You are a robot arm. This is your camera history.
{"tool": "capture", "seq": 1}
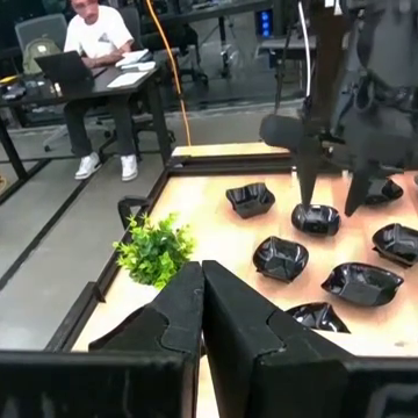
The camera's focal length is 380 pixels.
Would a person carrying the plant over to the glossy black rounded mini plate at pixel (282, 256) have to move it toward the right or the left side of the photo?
Right
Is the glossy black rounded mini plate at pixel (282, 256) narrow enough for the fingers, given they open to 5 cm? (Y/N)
N
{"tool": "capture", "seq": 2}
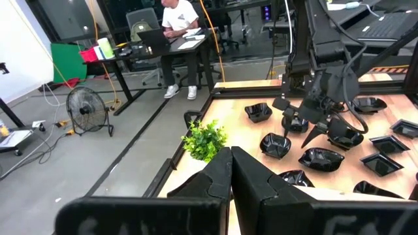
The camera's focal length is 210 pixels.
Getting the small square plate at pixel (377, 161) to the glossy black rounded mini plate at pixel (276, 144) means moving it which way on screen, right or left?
Left
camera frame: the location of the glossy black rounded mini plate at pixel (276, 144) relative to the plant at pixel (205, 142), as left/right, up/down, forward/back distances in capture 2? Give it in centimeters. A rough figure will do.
20 cm right, then 1 cm down, then 5 cm forward
